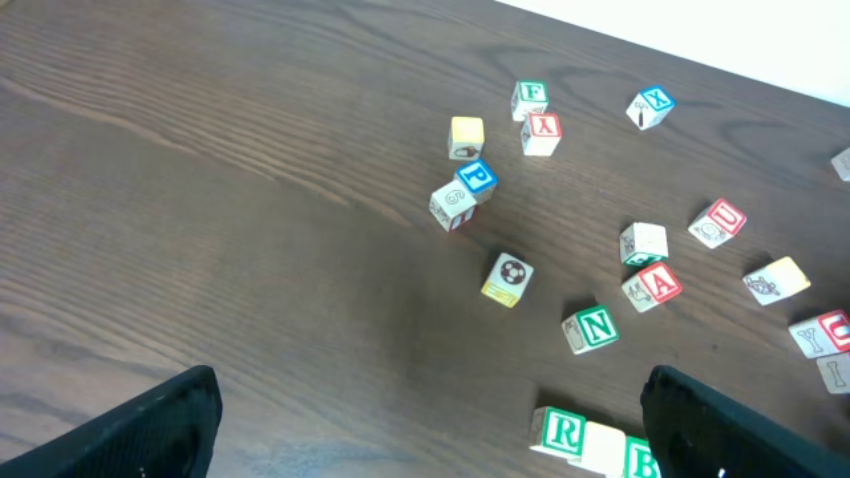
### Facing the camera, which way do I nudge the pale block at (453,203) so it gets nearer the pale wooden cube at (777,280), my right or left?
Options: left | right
left

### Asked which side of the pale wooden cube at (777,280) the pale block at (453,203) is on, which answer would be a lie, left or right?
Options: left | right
right

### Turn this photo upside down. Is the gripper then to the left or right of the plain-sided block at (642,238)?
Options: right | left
right

